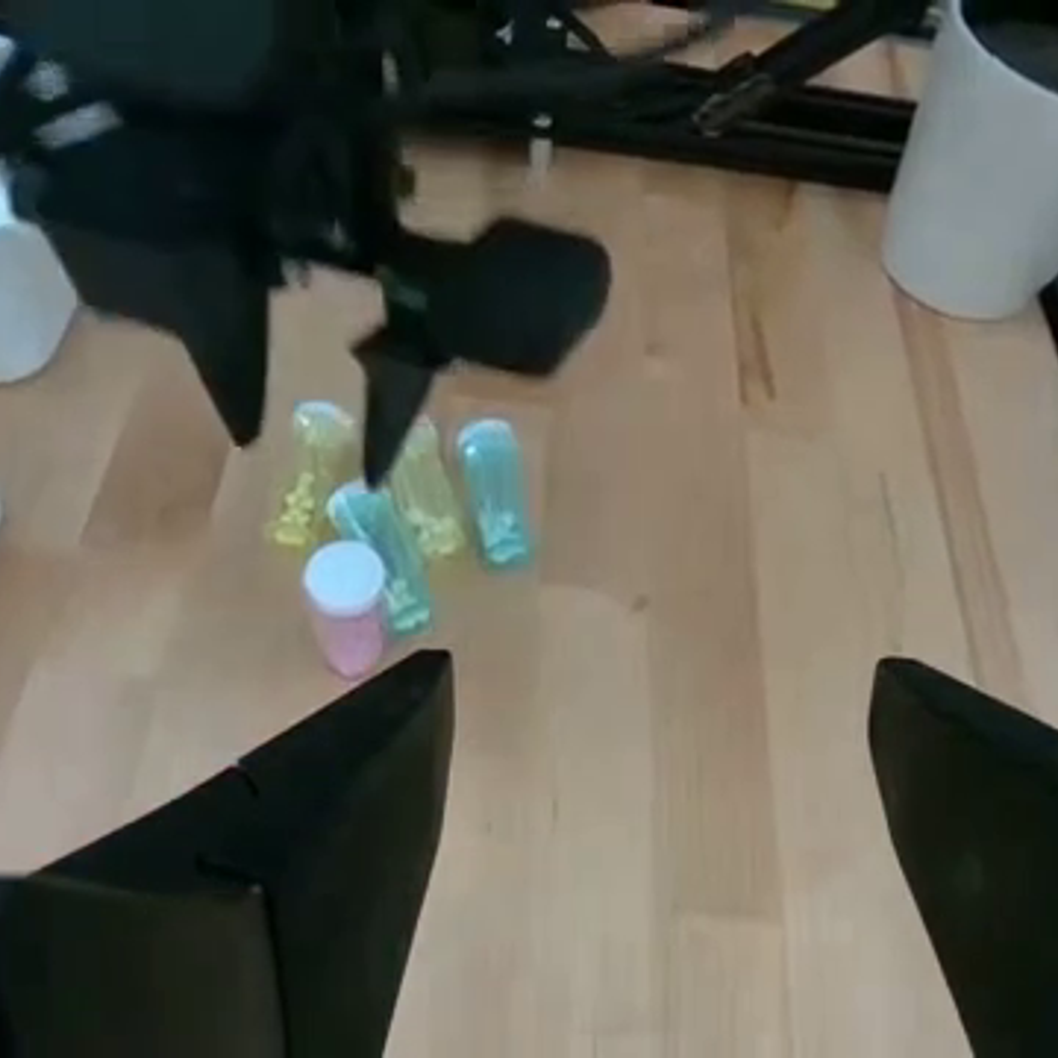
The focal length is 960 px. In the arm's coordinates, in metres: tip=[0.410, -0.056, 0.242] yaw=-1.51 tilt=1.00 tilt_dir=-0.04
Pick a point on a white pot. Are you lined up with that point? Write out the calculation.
White pot: at (1024, 160)
Where the gripper would land, going straight down: (496, 1053)
Offset right in the image ~ 0.220 m
Offset up in the image ~ 0.362 m
Image right, in the arm's axes = (cos(yaw), sin(yaw)) = (cos(-1.51), sin(-1.51)) = (0.061, -0.998)
Image up, in the arm's axes = (-sin(yaw), cos(yaw)) = (0.998, 0.061)
Move = offset right * image right + offset up * image up = 0.220 * (0.061, -0.998) + 0.362 * (0.998, 0.061) = (0.375, -0.197) m
New position = tip + move = (0.410, -0.056) + (0.375, -0.197) = (0.785, -0.253) m
Distance to move = sqrt(0.375**2 + (-0.197)**2) = 0.424 m
Lined up (within 0.02 m)? 0.424 >= 0.02, so no
